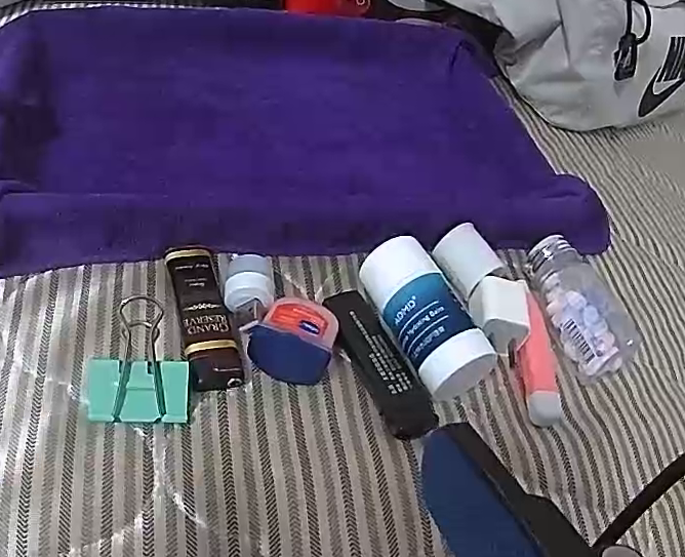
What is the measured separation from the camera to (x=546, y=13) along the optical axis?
0.444 meters

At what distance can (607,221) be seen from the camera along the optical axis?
40.1 cm

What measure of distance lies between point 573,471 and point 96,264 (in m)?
0.259

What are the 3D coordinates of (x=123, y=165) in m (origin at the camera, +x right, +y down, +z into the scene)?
(-0.123, -0.065, 0.338)

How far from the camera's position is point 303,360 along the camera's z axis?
0.897 ft

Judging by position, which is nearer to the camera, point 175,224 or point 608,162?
point 175,224

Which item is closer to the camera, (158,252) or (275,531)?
(275,531)

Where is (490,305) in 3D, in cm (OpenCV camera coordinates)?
(7.5, 1.4, 31.2)

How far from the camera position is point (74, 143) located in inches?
13.44

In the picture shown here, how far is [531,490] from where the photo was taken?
0.272m

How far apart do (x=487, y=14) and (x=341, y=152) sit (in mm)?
171

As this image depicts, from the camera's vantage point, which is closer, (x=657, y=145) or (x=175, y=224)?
(x=175, y=224)

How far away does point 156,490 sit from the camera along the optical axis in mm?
230

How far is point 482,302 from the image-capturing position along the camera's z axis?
0.316 metres

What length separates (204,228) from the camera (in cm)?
30.0

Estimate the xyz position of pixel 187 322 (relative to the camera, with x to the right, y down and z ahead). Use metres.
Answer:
(-0.070, 0.020, 0.277)

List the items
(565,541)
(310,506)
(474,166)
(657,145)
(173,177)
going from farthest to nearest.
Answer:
(657,145)
(474,166)
(173,177)
(310,506)
(565,541)

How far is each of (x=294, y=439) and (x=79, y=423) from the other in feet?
0.298

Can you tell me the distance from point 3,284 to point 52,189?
0.216 feet

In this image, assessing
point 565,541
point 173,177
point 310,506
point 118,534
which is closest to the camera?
point 565,541

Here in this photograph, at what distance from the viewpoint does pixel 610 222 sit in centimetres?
43.1

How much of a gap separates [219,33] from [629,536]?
411 millimetres

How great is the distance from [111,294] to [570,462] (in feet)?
0.787
